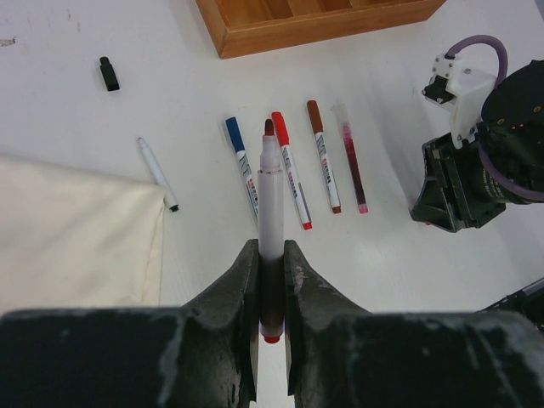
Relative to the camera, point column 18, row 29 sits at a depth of 32.7 centimetres.
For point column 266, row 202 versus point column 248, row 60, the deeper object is point column 248, row 60.
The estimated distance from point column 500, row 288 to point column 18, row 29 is 64.0 centimetres.
